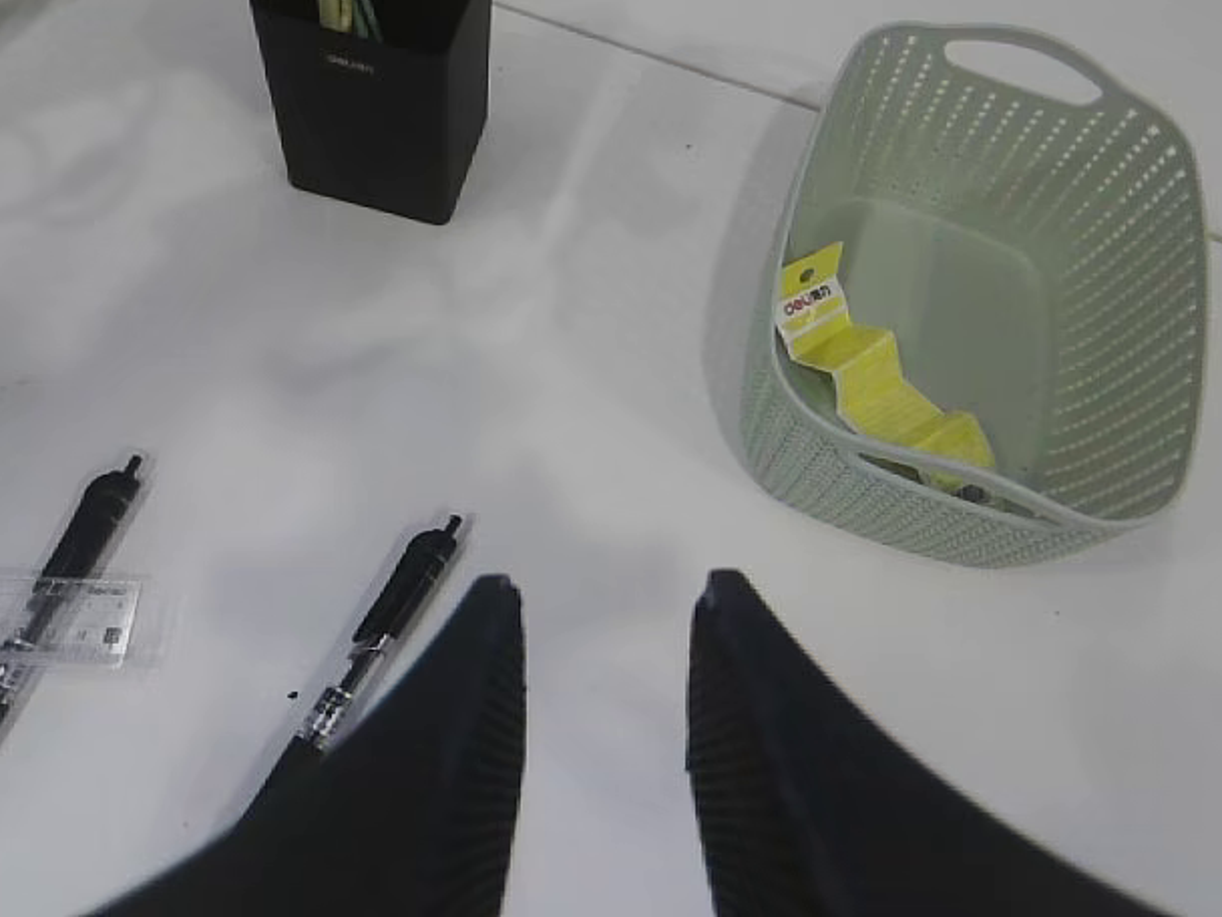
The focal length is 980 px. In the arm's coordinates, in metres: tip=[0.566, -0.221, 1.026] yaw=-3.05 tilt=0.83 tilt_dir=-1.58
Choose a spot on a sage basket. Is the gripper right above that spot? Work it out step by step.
Sage basket: at (1150, 254)
Going straight down, the gripper lands at: (514, 741)
Offset right in the image ~ 0.257 m
Offset up in the image ~ 0.187 m
Image right, in the arm's axes = (cos(yaw), sin(yaw)) = (cos(-3.05), sin(-3.05)) = (-0.996, -0.091)
Image up, in the arm's axes = (-sin(yaw), cos(yaw)) = (0.091, -0.996)
Move = offset right * image right + offset up * image up = 0.257 * (-0.996, -0.091) + 0.187 * (0.091, -0.996) = (-0.239, -0.210) m
Target = tip + move = (0.566, -0.221) + (-0.239, -0.210) = (0.327, -0.431) m
Distance to move = sqrt((-0.239)**2 + (-0.210)**2) = 0.318 m
Lined up (within 0.02 m)? 0.318 >= 0.02, so no
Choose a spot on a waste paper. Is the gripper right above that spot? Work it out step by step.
Waste paper: at (881, 364)
Going straight down, the gripper lands at: (514, 741)
Offset right in the image ~ 0.155 m
Offset up in the image ~ 0.152 m
Image right, in the arm's axes = (cos(yaw), sin(yaw)) = (cos(-3.05), sin(-3.05)) = (-0.996, -0.091)
Image up, in the arm's axes = (-sin(yaw), cos(yaw)) = (0.091, -0.996)
Move = offset right * image right + offset up * image up = 0.155 * (-0.996, -0.091) + 0.152 * (0.091, -0.996) = (-0.141, -0.165) m
Target = tip + move = (0.566, -0.221) + (-0.141, -0.165) = (0.425, -0.386) m
Distance to move = sqrt((-0.141)**2 + (-0.165)**2) = 0.217 m
Lined up (within 0.02 m)? 0.217 >= 0.02, so no
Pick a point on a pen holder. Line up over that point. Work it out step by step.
Pen holder: at (378, 95)
Going straight down, the gripper lands at: (514, 741)
Offset right in the image ~ -0.060 m
Offset up in the image ~ 0.233 m
Image right, in the arm's axes = (cos(yaw), sin(yaw)) = (cos(-3.05), sin(-3.05)) = (-0.996, -0.091)
Image up, in the arm's axes = (-sin(yaw), cos(yaw)) = (0.091, -0.996)
Move = offset right * image right + offset up * image up = -0.060 * (-0.996, -0.091) + 0.233 * (0.091, -0.996) = (0.081, -0.227) m
Target = tip + move = (0.566, -0.221) + (0.081, -0.227) = (0.647, -0.448) m
Distance to move = sqrt(0.081**2 + (-0.227)**2) = 0.241 m
Lined up already (within 0.02 m)? 0.241 >= 0.02, so no
